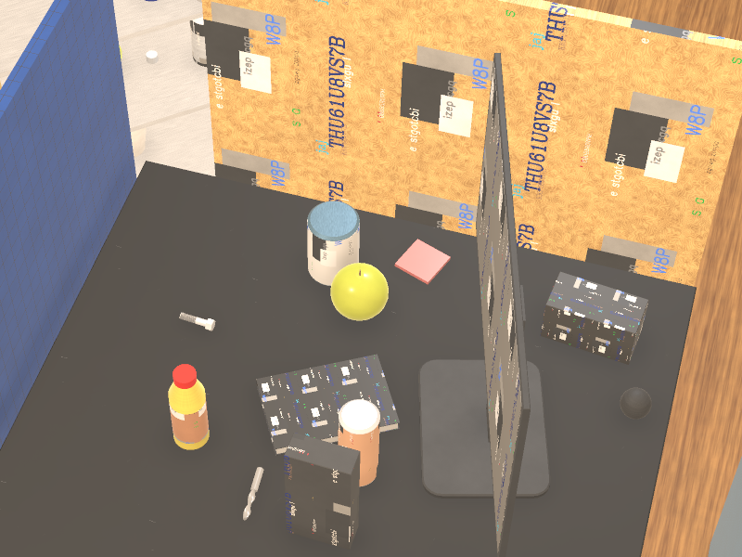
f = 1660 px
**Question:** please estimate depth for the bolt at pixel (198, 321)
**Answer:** Maybe 2.35 m.

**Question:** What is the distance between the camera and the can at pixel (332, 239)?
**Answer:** Close to 2.32 m.

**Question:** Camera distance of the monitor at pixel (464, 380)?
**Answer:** Roughly 2.29 m from the viewpoint.

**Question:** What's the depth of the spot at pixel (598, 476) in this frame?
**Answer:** About 2.21 m from the camera.

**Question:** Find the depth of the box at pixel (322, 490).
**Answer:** Depth: 2.04 m.

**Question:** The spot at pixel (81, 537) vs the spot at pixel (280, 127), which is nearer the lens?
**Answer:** It looks like the spot at pixel (81, 537) is nearer.

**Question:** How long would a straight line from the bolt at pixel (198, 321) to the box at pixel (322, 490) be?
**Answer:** They're about 0.41 m apart.

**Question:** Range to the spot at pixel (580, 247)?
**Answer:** Close to 2.88 m.

